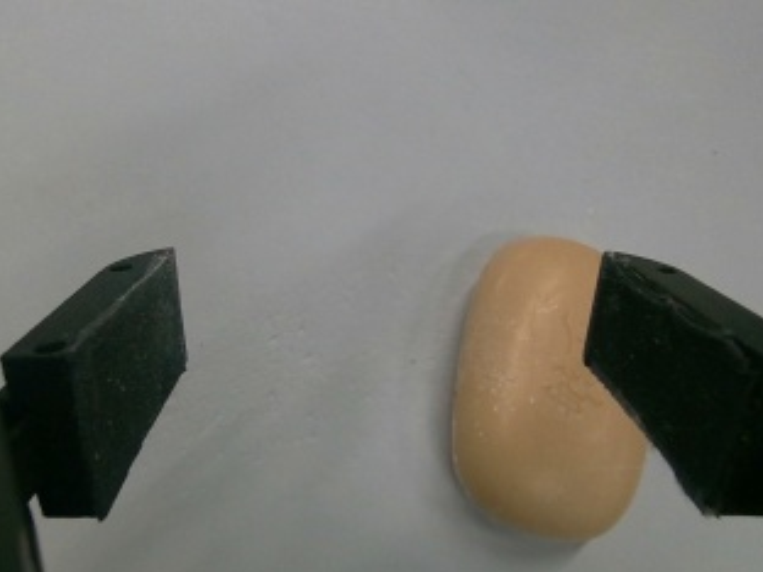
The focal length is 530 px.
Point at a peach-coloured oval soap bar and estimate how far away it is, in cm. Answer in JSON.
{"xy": [549, 441], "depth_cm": 14.4}
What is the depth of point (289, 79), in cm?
20.6
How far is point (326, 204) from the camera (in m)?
0.188
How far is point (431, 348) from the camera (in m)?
0.174
